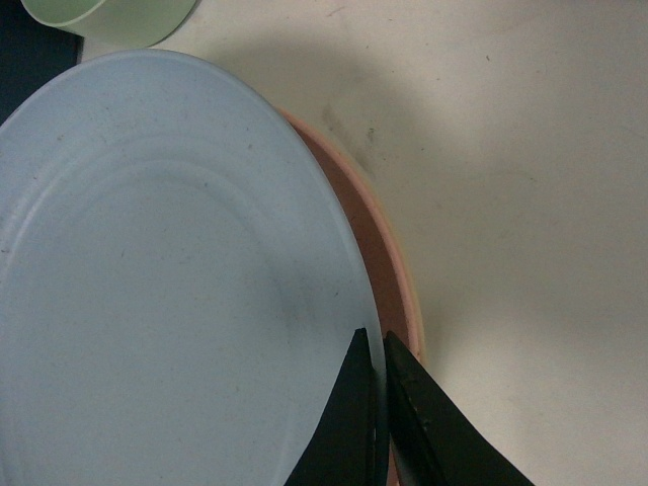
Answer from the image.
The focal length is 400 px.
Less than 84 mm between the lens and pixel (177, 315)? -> nope
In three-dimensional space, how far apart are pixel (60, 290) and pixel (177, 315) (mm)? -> 69 mm
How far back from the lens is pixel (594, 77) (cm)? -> 13.8 cm
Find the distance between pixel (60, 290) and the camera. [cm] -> 17.3 cm
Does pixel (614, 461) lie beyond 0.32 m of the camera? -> nope
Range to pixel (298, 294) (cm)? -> 12.6 cm
